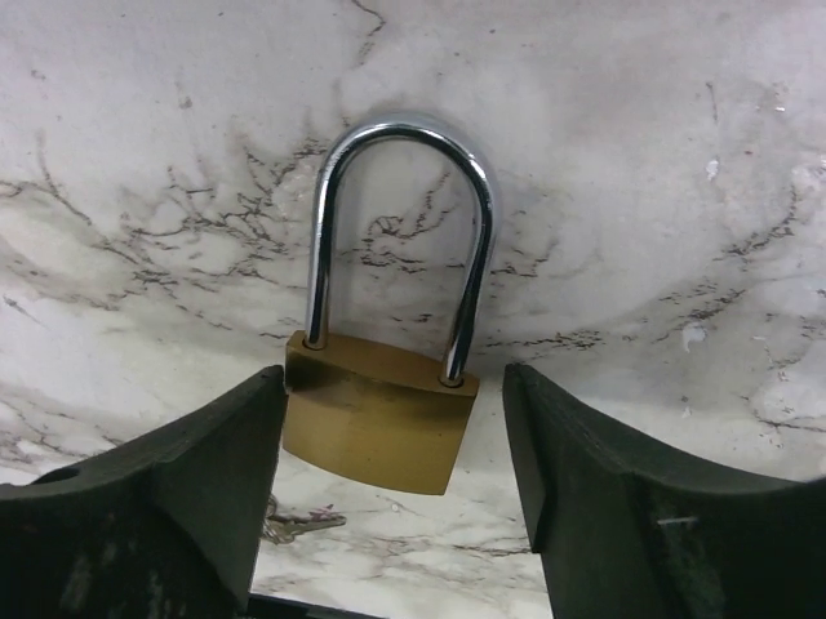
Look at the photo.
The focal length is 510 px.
Ranking the objects by how close they appear to the image's bottom edge, closest first, does the brass padlock located at [376, 413] rank above the key located at [294, 522]?
1: yes
2: no
2: no
Relative to the key located at [294, 522], does the gripper go toward or away from it when sliding slightly right in the camera's view?
1: toward
2: away from
2: away from
Which direction, right or left, do you sweep the key located at [294, 522] to get it farther from the gripper, as the camera sees it?
1: right
2: left
2: left
